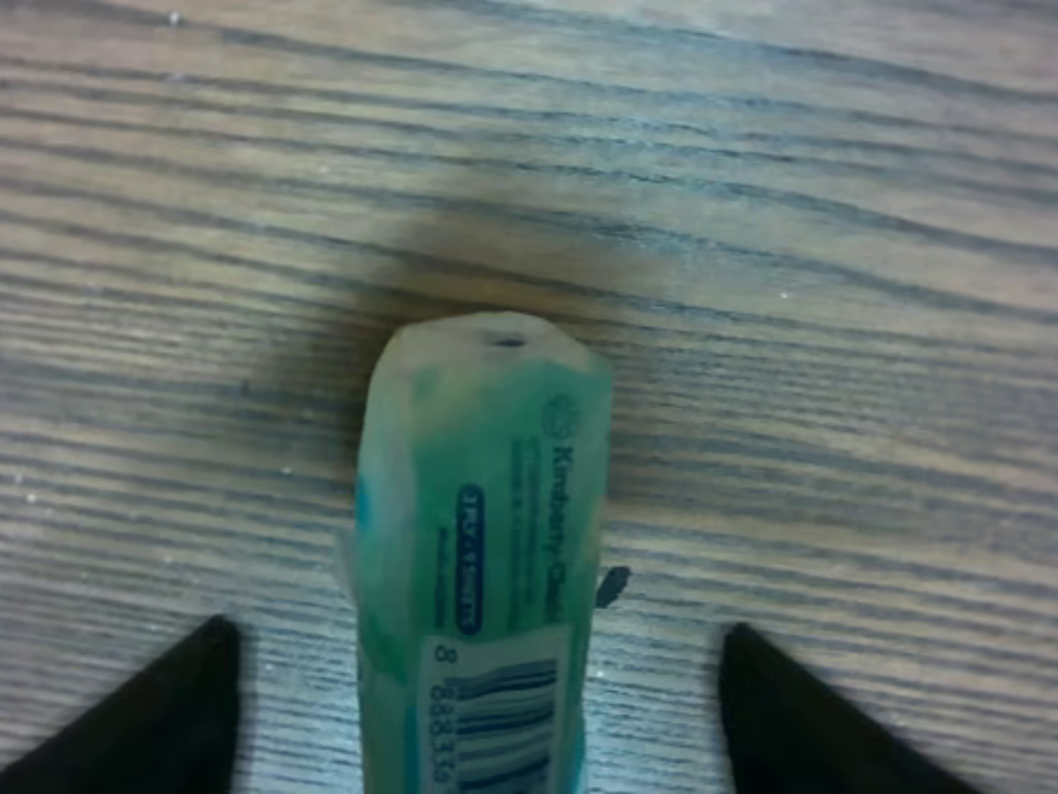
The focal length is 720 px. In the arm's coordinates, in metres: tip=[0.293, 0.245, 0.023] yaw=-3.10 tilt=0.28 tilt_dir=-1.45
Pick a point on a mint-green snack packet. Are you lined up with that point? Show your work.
Mint-green snack packet: at (472, 543)
Where the gripper would land: (496, 656)
Offset right in the image ≈ -0.002 m
Offset up in the image ≈ 0.021 m
Image right, in the arm's axes = (cos(yaw), sin(yaw)) = (cos(-3.10), sin(-3.10)) = (-0.999, -0.042)
Image up, in the arm's axes = (-sin(yaw), cos(yaw)) = (0.042, -0.999)
Move = offset right × image right + offset up × image up = -0.002 × (-0.999, -0.042) + 0.021 × (0.042, -0.999) = (0.003, -0.021) m
Target = tip + move = (0.293, 0.245) + (0.003, -0.021) = (0.296, 0.224) m
Distance to move = √(0.003² + (-0.021)²) = 0.021 m
Lined up (within 0.02 m)? 0.021 ≥ 0.02, so no
